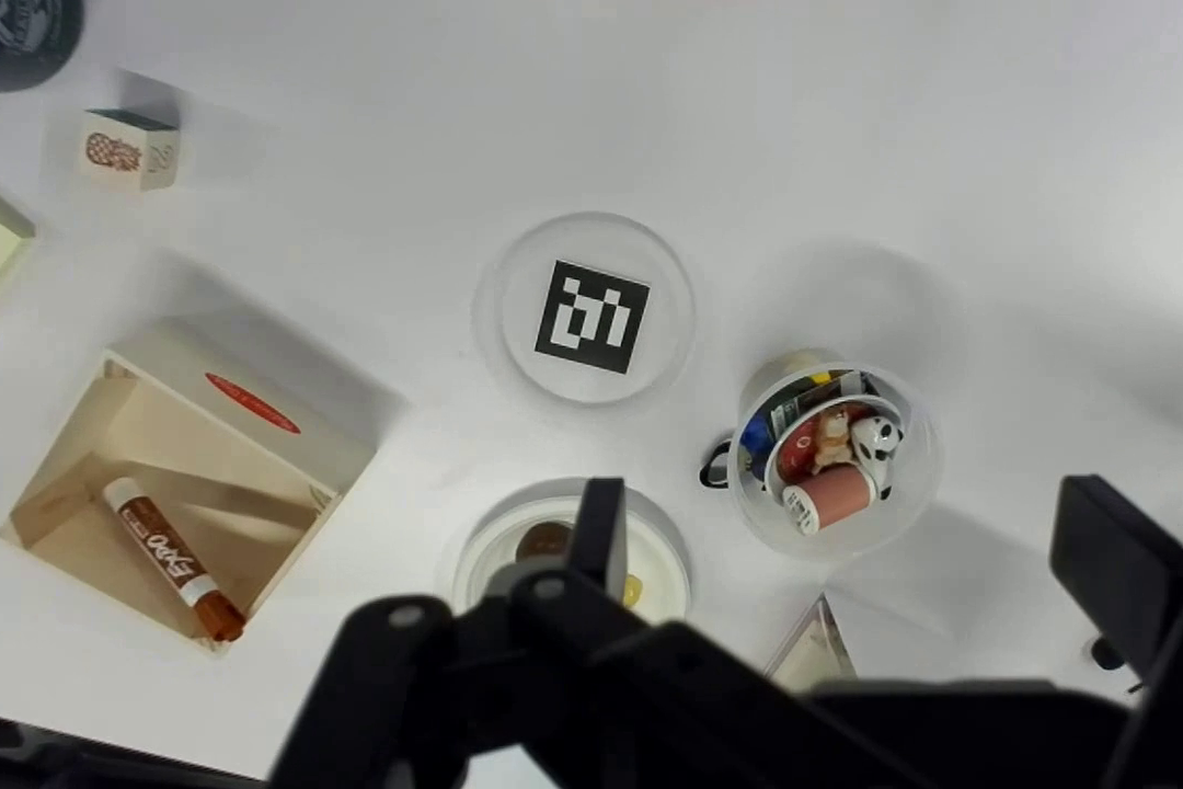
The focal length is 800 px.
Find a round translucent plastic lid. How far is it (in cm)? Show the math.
Location: (590, 312)
Opposite edges: (477, 318), (692, 302)
Apparent span = √((692 - 477)² + (318 - 302)²) = 216 px
Real span ≈ 12.5 cm
Depth = focal length · real span / apparent span = 800 · 12.5 / 216 = 46.3 cm
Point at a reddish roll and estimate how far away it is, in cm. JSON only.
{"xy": [838, 496], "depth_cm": 43.3}
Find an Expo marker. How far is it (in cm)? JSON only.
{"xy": [172, 552], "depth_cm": 45.0}
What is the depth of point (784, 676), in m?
0.547
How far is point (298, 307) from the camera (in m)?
0.455
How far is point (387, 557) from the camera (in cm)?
51.4
